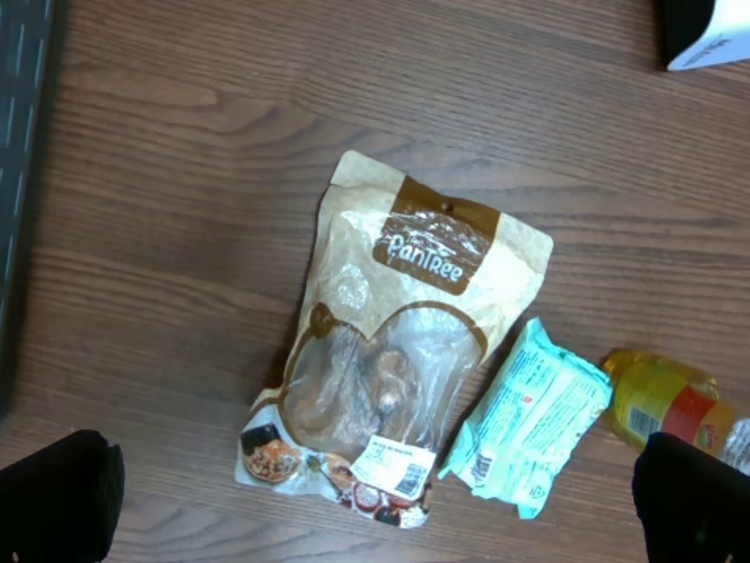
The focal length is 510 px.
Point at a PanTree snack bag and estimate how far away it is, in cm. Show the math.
Location: (430, 264)
Endpoints: (326, 498), (449, 198)
Size in the image = sqrt((449 - 326)^2 + (498 - 198)^2) = 324 px
Physical size ≈ 21.3 cm
Depth = focal length * physical size / size in the image = 510 * 21.3 / 324 = 33.5 cm
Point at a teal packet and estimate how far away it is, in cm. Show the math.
Location: (544, 400)
Endpoints: (483, 497), (573, 353)
Size in the image = sqrt((573 - 483)^2 + (497 - 353)^2) = 170 px
Physical size ≈ 11.6 cm
Depth = focal length * physical size / size in the image = 510 * 11.6 / 170 = 34.8 cm
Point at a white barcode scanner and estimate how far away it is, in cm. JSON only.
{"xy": [720, 29], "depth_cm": 29.3}
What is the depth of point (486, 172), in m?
0.348
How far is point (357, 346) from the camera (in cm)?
32.1
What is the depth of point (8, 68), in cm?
24.7
